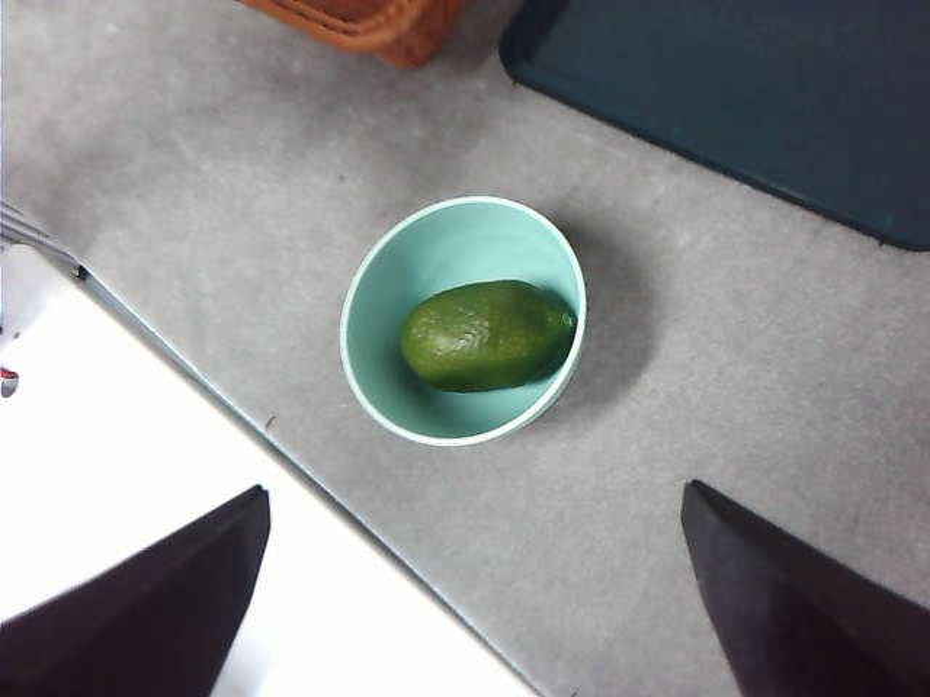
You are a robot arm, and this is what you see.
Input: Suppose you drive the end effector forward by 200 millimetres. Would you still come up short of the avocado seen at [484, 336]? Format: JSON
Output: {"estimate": false}
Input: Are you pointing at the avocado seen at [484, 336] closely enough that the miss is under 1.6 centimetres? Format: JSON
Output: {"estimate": false}
